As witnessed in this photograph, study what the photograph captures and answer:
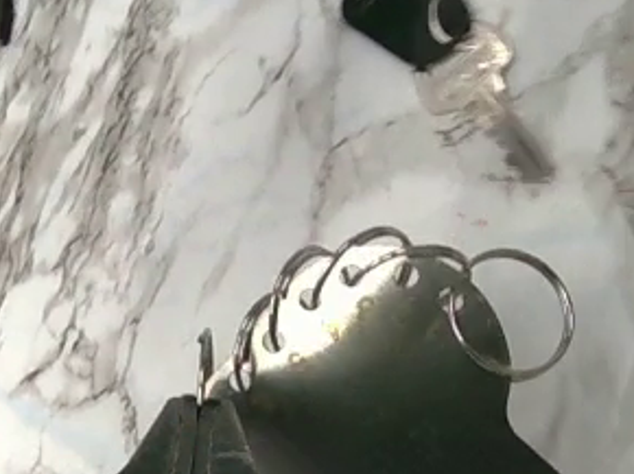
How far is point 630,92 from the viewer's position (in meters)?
0.20

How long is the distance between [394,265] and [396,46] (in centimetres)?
10.8

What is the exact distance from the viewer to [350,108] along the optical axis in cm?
24.1

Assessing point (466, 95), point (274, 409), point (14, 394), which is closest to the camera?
point (274, 409)

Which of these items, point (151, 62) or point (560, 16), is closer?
point (560, 16)

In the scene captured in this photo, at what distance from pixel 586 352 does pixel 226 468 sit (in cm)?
9.7

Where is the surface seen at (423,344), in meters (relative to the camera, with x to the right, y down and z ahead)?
(0.017, 0.018, 0.143)

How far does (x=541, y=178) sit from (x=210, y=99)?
11.7cm

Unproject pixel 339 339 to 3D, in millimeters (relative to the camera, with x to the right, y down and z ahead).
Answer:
(4, 18, 146)

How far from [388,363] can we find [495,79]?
0.10m

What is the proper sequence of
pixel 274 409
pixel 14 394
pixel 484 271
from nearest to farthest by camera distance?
pixel 274 409 < pixel 484 271 < pixel 14 394

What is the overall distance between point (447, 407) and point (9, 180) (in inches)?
9.08

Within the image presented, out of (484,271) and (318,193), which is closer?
(484,271)

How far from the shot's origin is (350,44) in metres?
0.25

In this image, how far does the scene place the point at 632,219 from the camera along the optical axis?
185 millimetres

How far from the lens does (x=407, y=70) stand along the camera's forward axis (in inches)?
9.25

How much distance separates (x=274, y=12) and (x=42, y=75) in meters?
0.11

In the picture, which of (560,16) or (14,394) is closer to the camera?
(560,16)

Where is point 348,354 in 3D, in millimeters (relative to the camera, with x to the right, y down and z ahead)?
(5, 20, 145)

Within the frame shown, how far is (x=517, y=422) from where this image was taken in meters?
0.18

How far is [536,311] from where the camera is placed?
0.614 feet

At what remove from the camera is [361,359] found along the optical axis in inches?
5.69

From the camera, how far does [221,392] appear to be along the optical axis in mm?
149
